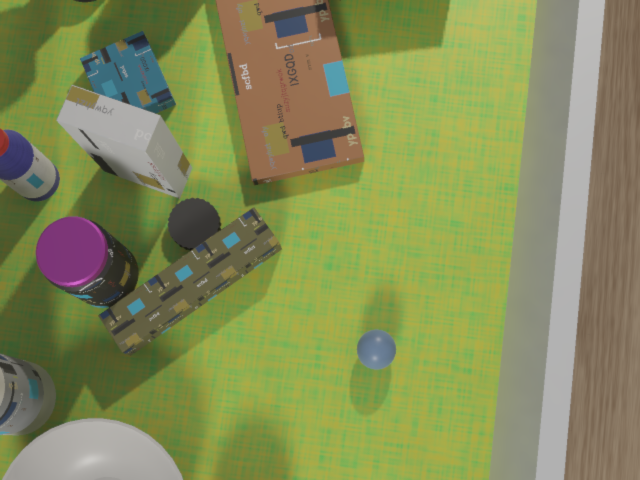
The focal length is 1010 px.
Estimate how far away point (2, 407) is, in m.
0.896
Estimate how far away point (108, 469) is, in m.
1.016
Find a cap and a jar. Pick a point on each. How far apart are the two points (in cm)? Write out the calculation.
Cap: at (193, 222), depth ≈ 105.5 cm
Jar: at (86, 261), depth ≈ 92.8 cm
Gap across the image ≈ 9.1 cm
Depth gap = 105.5 - 92.8 = 12.7 cm
Straight-line distance = sqrt(gap across the image^2 + depth gap^2) = sqrt(9.1^2 + 12.7^2) = 15.6 cm
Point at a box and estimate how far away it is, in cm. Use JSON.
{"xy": [125, 140], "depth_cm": 91.0}
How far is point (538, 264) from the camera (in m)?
0.849
